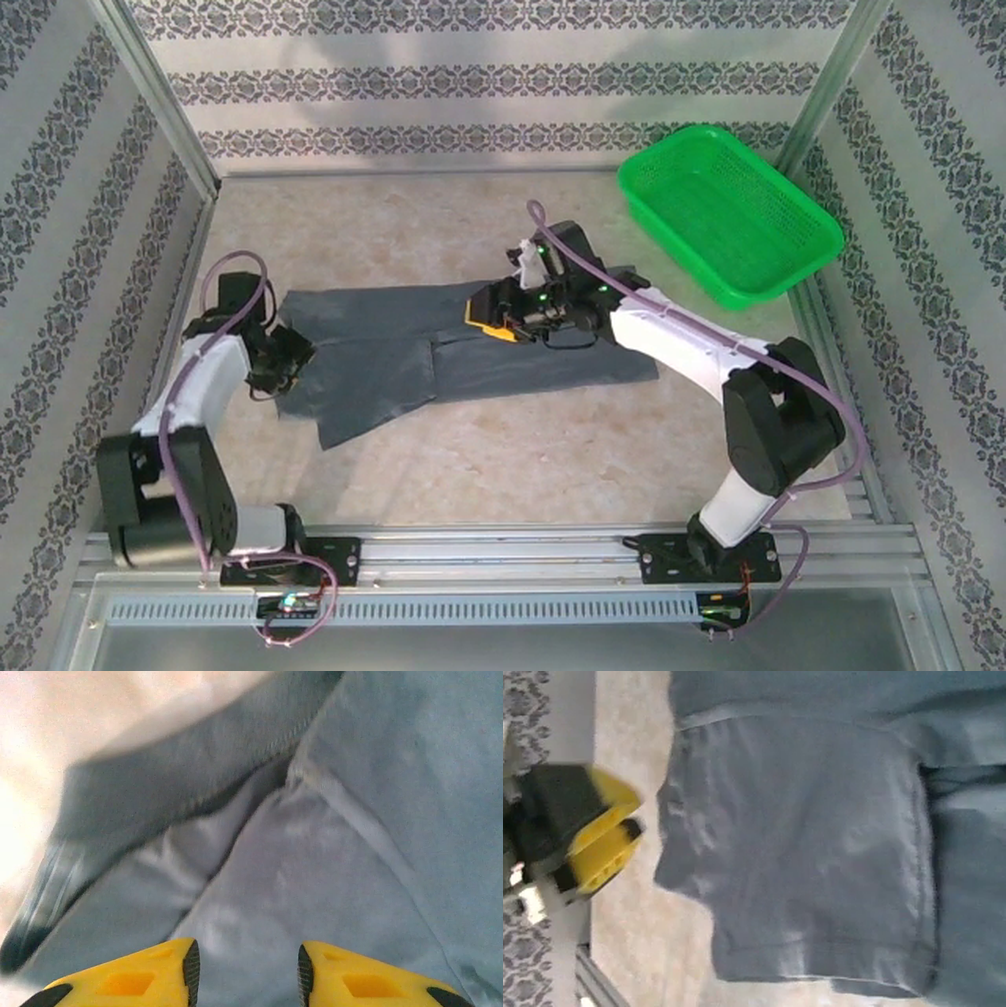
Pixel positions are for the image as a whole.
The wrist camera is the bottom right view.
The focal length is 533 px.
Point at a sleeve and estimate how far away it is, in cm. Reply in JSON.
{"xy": [803, 864], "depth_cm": 31.7}
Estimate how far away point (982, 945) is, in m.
0.23
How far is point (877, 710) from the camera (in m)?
0.26
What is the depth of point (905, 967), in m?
0.26
